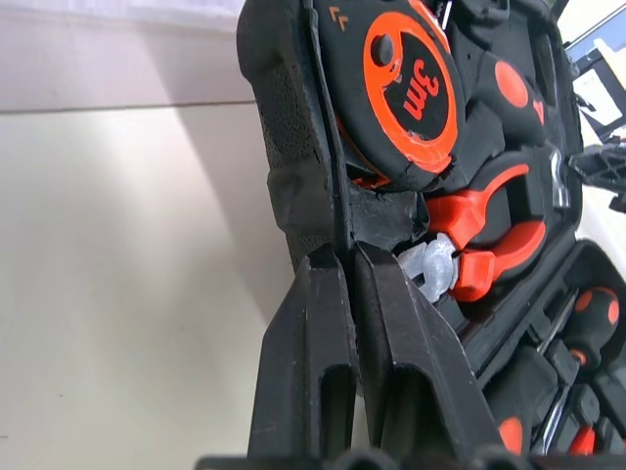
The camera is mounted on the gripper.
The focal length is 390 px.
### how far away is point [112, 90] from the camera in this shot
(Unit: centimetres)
Close to 15.3 centimetres.

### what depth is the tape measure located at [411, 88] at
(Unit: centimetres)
It's about 11.5 centimetres away.

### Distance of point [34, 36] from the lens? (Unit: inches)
Point [34, 36] sits about 5.6 inches away.

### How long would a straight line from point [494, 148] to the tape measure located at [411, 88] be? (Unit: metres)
About 0.071 metres, straight-line.

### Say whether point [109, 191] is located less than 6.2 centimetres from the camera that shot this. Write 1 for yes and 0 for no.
0

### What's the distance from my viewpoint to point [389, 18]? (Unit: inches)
Depth: 4.4 inches.

